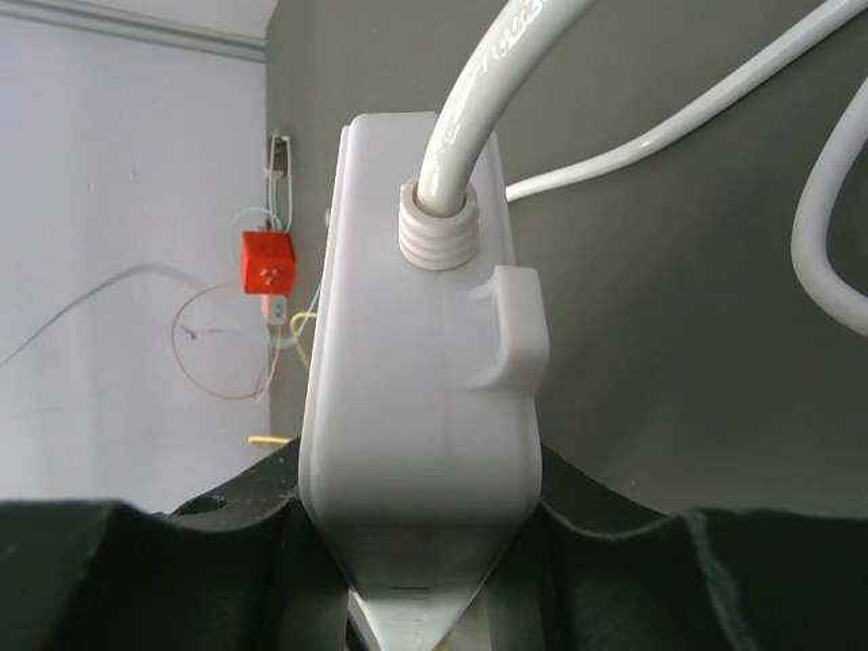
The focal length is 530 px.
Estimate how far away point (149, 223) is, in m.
0.844
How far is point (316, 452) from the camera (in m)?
0.069
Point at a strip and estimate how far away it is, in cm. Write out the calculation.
Position in the image: (419, 354)
Opposite edges: (309, 376), (538, 389)
Span in the image = sqrt((538 - 309)^2 + (389 - 376)^2) = 229 px
Actual span ≈ 3.3 cm
Distance from the camera = focal length * actual span / span in the image = 530 * 3.3 / 229 = 7.6 cm
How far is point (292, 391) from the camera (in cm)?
71.8
